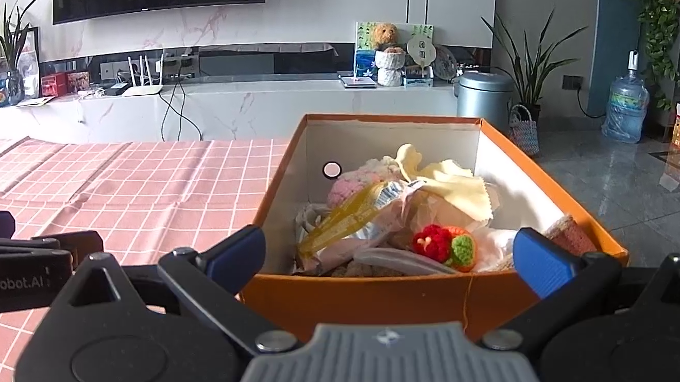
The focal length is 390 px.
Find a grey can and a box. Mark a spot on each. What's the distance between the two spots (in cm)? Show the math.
Grey can: at (483, 96), depth ≈ 156.5 cm
Box: at (487, 300), depth ≈ 17.8 cm
Difference across the image ≈ 42.2 cm
Depth difference = 156.5 - 17.8 = 138.7 cm
Distance = √(difference across the image² + depth difference²) = √(42.2² + 138.7²) = 145.0 cm
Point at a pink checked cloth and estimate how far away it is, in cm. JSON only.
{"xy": [152, 198], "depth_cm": 42.7}
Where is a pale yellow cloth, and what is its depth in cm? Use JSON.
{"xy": [446, 180], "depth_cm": 32.1}
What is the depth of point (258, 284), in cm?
16.1
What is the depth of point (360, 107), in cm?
168.9
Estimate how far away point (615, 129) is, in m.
2.13
